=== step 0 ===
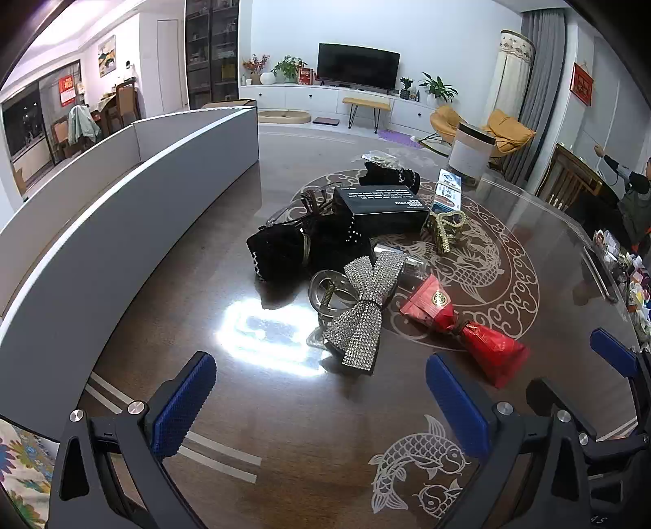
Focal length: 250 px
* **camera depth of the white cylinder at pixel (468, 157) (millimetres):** 384
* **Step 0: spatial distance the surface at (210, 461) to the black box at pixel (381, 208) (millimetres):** 286
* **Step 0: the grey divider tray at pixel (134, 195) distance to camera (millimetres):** 171
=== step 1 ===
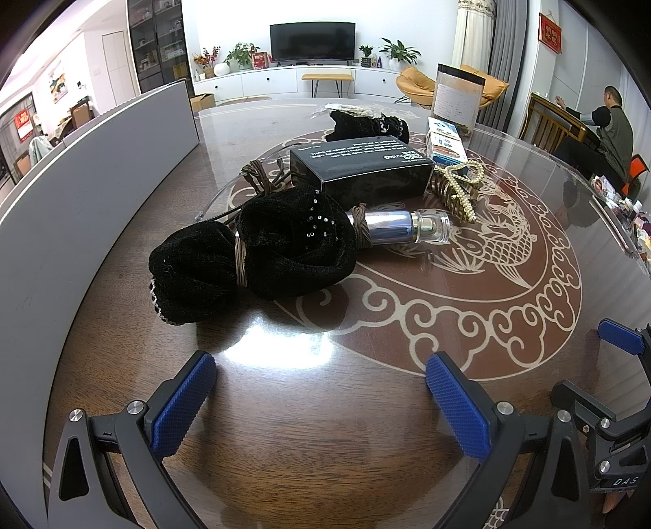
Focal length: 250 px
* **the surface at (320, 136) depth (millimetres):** 281
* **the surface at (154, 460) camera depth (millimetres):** 42
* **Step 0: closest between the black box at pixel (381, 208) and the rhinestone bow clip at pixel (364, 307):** rhinestone bow clip
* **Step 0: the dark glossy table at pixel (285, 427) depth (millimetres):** 151
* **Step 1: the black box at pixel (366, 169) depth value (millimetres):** 161
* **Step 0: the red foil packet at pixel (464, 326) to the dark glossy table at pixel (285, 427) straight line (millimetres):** 163
